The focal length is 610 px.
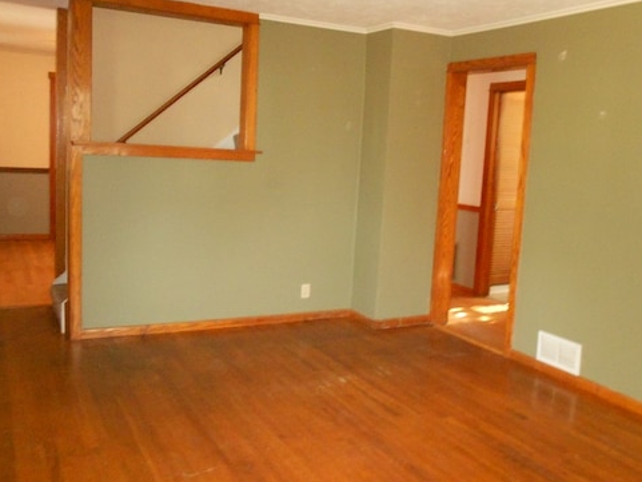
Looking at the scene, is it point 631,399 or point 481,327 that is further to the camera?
point 481,327

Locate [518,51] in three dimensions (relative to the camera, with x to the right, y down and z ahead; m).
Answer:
(1.38, -1.33, 4.17)

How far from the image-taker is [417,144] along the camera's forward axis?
479 centimetres

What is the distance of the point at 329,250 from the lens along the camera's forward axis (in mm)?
5016

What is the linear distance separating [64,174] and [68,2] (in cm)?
140

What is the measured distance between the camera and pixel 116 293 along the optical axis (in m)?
4.33

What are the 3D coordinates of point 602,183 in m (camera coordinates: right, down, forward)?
(1.70, -0.35, 3.62)

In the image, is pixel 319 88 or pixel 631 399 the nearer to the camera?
pixel 631 399

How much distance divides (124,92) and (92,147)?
0.96m

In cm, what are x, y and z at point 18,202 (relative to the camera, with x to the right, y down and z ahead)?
(-402, -52, 811)

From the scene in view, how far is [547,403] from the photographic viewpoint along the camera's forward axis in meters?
3.54

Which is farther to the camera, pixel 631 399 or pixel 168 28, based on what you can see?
pixel 168 28

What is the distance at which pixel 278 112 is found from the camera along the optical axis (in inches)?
183

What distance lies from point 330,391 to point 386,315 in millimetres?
1440

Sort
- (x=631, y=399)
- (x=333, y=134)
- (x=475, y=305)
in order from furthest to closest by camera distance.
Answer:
1. (x=475, y=305)
2. (x=333, y=134)
3. (x=631, y=399)

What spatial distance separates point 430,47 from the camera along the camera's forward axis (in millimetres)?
4705

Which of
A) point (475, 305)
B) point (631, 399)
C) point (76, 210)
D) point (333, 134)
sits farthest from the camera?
point (475, 305)

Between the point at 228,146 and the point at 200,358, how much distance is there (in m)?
1.80

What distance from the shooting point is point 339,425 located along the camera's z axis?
10.3 ft

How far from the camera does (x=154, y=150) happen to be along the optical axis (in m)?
4.27

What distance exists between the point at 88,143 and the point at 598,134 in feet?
10.8

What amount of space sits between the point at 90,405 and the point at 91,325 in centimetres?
115

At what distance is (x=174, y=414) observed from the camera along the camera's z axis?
3168 mm
